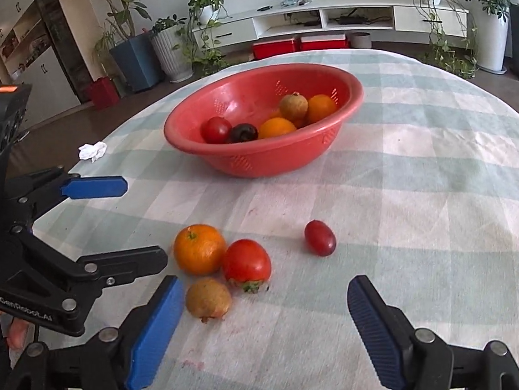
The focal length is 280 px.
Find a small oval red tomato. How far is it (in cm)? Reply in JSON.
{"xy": [319, 238], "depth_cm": 17.9}
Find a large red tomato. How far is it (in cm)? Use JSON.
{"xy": [245, 263], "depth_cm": 16.4}
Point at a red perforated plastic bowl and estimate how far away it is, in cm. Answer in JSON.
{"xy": [245, 164], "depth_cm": 22.0}
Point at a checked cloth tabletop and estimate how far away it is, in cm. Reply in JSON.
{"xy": [445, 210], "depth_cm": 18.0}
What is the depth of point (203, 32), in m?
1.80
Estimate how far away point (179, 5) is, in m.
1.90
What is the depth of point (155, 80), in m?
2.31
